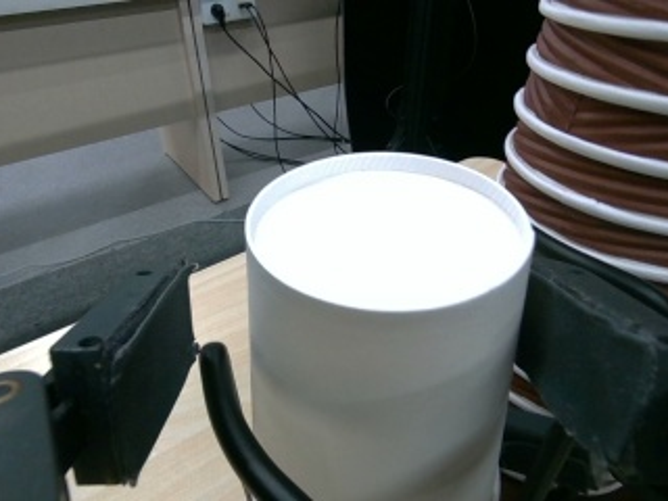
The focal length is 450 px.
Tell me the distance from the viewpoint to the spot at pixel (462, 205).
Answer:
Looks like 11.4 centimeters.
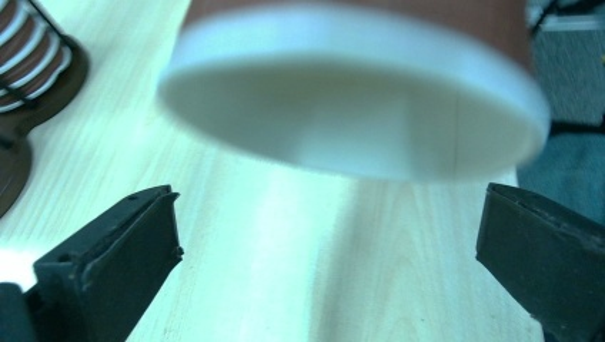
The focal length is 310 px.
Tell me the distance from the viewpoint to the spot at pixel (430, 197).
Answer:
Looks like 18.1 centimeters.
